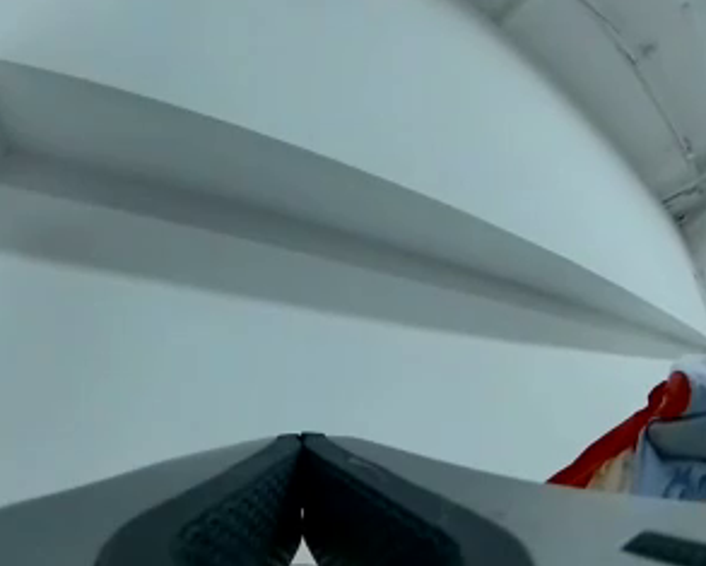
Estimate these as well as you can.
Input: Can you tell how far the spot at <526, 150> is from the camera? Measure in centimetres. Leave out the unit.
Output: 91.5
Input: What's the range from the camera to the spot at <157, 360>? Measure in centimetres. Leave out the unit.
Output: 39.1
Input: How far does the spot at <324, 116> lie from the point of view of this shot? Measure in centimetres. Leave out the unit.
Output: 47.0
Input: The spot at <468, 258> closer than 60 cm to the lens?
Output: no
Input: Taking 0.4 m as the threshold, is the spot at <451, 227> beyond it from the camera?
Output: yes
